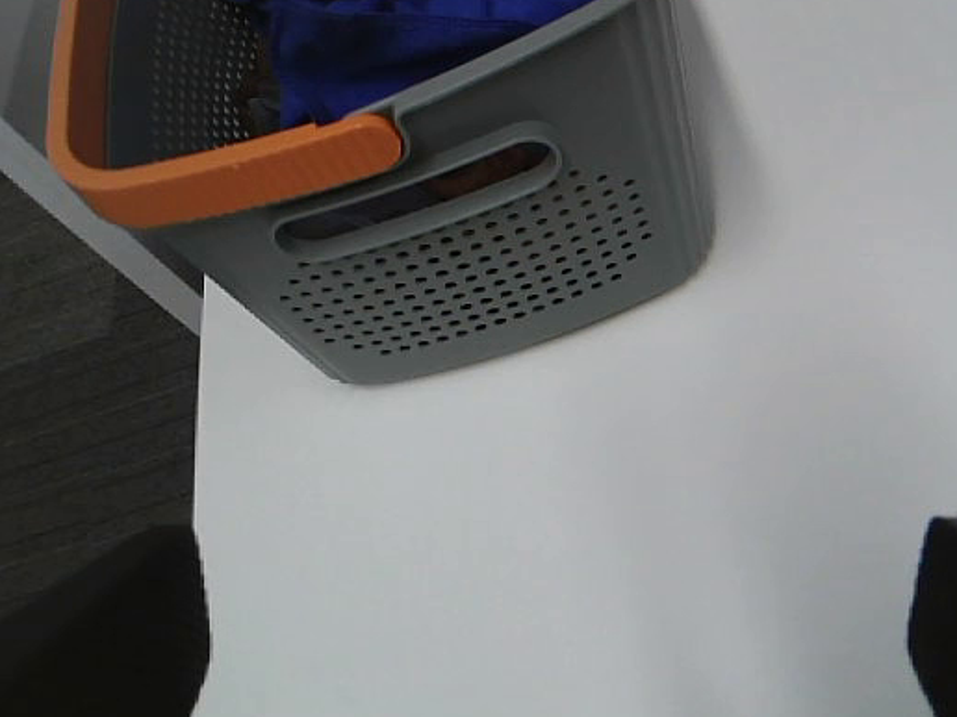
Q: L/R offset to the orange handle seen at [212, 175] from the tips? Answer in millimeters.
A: Left 121 mm
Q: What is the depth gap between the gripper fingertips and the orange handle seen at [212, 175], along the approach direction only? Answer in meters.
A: 0.23 m
